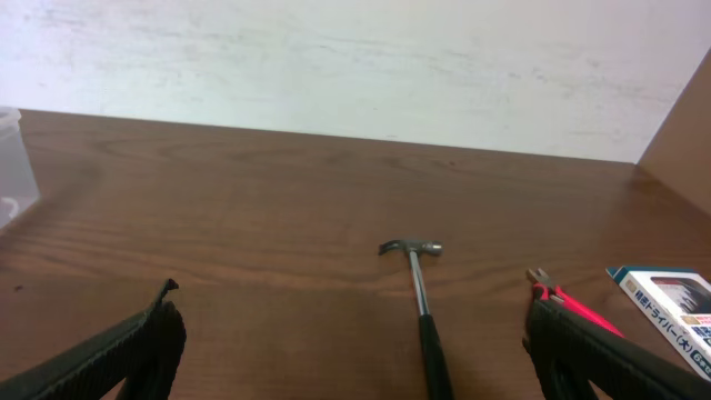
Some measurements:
What's the straight-line gap from fingertip to the container at [18, 185]?
(A) 31 inches
(B) 57 inches
(C) 17 inches
C
What distance lies between the hammer and the tips of the gripper?
(A) 67 inches
(B) 37 inches
(C) 21 inches
(D) 11 inches
D
